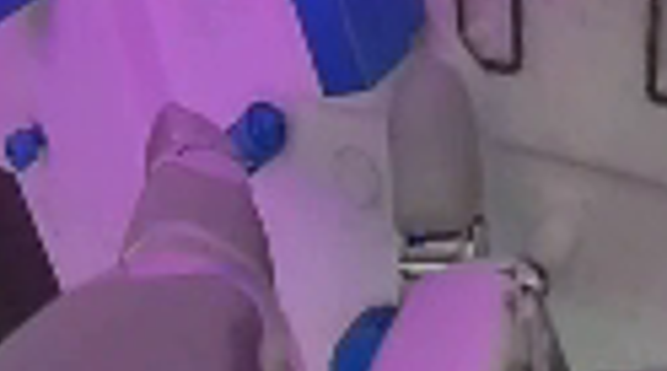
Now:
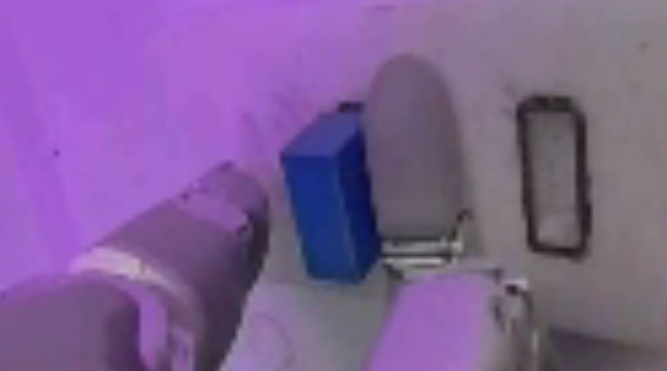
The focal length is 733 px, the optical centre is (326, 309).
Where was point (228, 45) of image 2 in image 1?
out of view
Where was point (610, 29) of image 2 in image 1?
out of view
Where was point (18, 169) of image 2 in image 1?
out of view
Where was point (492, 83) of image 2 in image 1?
out of view
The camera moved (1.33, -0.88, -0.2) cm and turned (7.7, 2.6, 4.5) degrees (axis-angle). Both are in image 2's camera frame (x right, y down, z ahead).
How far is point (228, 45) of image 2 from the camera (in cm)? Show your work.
Match in image 1: out of view, so can't triangulate
Depth by eye ≈ 14.4 cm
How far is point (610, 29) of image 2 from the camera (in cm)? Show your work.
Match in image 1: out of view, so can't triangulate
Depth by eye ≈ 10.3 cm
